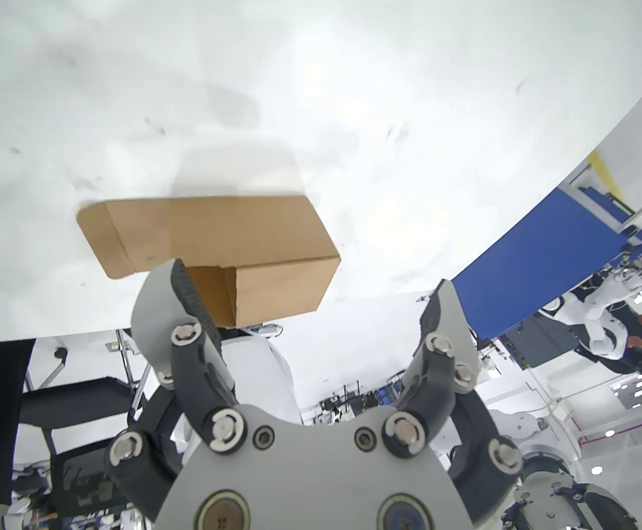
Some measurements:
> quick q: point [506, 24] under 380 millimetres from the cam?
Yes.
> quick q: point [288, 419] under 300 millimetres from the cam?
No.
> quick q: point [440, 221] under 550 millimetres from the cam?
Yes.
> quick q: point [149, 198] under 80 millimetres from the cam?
No.
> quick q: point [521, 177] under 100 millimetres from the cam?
No.
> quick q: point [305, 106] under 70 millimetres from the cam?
No.
